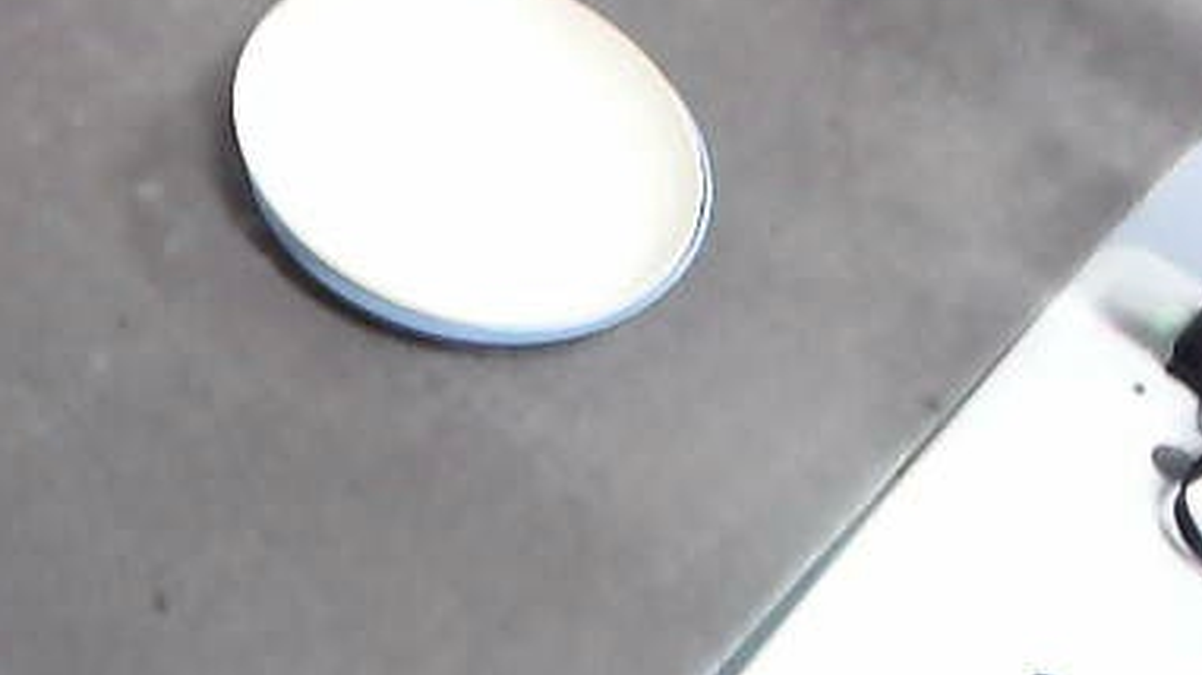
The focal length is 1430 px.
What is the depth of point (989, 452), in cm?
57.8
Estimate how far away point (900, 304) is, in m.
0.62
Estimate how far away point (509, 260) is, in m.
0.59
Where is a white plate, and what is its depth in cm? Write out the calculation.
Location: (471, 156)
Endpoints: (248, 44), (685, 263)
Size in pixels = √((685 - 248)² + (263 - 44)²) = 489 px
True size ≈ 20.4 cm
Depth = focal length · true size / size in pixels = 1430 · 20.4 / 489 = 59.7 cm
